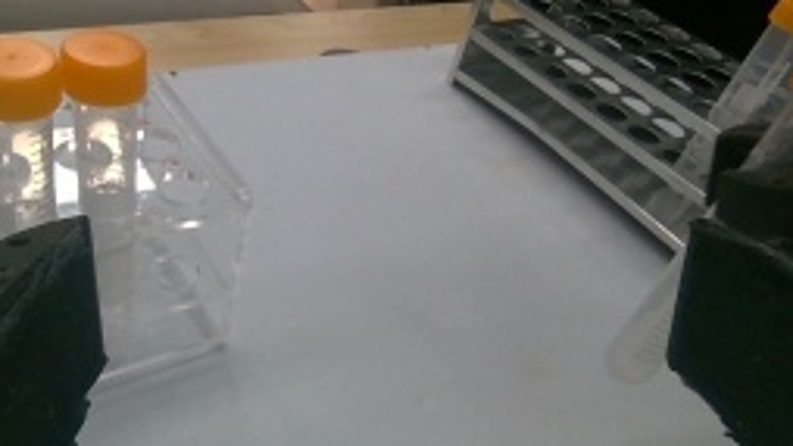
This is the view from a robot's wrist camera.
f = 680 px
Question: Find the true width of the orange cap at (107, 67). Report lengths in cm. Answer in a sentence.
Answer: The width across the orange cap at (107, 67) works out to 1.9 cm.

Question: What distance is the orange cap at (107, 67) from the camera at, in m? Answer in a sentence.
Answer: The orange cap at (107, 67) lies at roughly 0.162 m from the camera.

